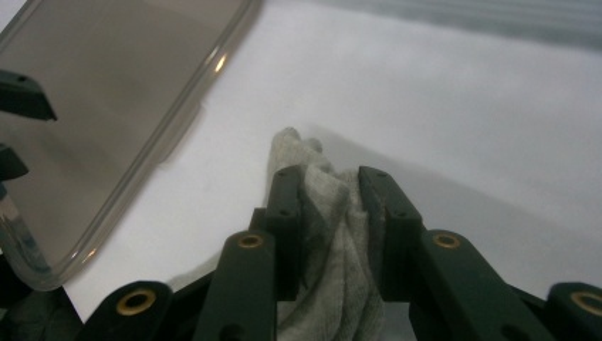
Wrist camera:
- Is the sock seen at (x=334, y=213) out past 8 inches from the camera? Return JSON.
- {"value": false}
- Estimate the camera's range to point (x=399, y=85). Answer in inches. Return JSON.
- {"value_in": 5.5}
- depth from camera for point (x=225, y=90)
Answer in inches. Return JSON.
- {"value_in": 7.1}
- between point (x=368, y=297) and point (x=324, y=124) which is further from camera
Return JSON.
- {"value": "point (x=324, y=124)"}
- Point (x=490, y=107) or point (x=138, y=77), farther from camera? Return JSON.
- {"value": "point (x=138, y=77)"}
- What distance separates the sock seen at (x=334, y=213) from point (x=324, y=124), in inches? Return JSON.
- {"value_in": 2.7}
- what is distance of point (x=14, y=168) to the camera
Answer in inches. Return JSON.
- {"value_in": 5.4}
